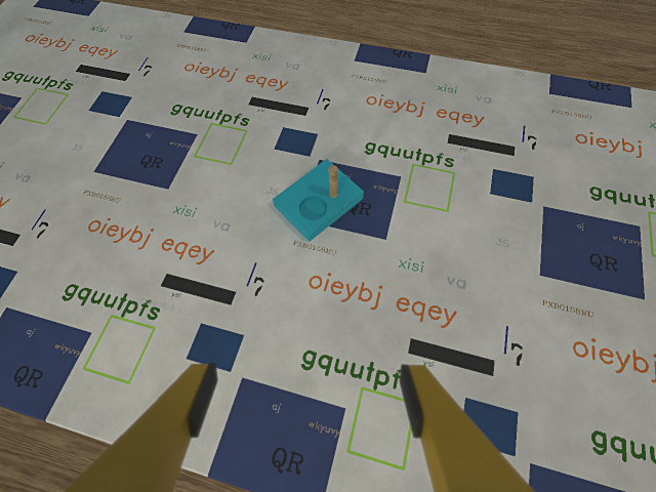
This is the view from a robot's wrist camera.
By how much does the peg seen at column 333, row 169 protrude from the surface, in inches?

1.7

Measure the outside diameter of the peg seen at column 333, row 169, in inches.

0.3

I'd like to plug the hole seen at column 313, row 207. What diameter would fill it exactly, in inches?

1.1

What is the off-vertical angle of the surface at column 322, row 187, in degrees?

90

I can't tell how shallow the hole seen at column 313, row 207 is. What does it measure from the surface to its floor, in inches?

0.2

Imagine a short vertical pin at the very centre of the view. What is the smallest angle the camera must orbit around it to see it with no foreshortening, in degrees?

65

